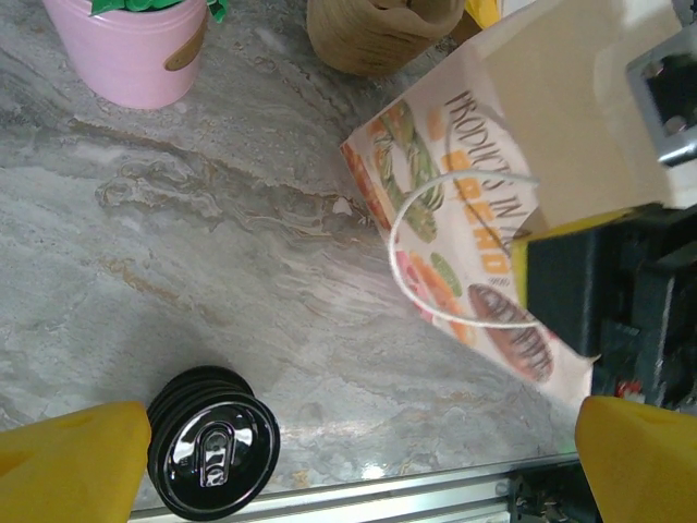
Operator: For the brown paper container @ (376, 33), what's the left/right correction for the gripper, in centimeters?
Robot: 1.3 centimeters right
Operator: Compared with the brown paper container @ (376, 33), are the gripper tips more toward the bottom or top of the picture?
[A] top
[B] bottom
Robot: B
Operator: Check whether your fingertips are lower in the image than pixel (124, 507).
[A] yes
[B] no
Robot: B
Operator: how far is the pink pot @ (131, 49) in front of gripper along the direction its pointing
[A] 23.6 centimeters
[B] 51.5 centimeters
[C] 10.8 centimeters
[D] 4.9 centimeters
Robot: A
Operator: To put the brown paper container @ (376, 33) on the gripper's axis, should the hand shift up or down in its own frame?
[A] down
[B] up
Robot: B
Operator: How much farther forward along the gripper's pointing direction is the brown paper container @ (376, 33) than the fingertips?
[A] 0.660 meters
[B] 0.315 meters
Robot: B
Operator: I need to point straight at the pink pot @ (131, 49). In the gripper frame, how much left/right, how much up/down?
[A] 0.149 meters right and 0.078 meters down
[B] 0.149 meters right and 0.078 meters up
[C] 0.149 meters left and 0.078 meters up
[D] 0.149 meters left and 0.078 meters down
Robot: C
